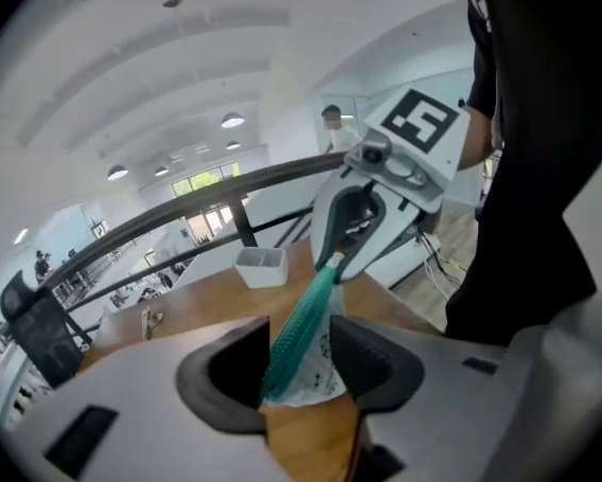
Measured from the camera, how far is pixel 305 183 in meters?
2.231

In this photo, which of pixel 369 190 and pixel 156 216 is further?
pixel 156 216

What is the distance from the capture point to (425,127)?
0.093m

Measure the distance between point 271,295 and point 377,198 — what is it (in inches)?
13.45

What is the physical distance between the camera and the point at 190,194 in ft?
1.641

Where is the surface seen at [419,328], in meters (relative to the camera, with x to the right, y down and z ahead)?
(0.209, 0.156, 0.225)

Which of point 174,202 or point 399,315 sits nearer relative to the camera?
point 399,315

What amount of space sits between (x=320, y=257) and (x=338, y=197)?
0.061 m

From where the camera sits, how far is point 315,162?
636mm

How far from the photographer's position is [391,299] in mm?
296

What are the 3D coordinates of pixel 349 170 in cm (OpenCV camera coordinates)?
(5.0, -7.4, 15.4)

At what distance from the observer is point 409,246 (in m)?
1.536

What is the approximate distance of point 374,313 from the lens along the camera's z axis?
28.2cm

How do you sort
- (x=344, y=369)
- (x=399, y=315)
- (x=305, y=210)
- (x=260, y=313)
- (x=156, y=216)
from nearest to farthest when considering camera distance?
(x=344, y=369), (x=399, y=315), (x=260, y=313), (x=156, y=216), (x=305, y=210)

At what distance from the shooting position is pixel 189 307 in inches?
15.50

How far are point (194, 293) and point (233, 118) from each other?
3.755 meters

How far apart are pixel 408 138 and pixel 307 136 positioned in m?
3.680

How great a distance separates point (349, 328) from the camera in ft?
0.260

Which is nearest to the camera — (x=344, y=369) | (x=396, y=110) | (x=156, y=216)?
(x=344, y=369)

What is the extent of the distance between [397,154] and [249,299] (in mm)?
418

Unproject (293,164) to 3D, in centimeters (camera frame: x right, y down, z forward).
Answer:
(-3.2, -31.2, 61.0)

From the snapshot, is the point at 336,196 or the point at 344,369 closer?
the point at 344,369

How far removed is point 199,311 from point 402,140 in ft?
1.742
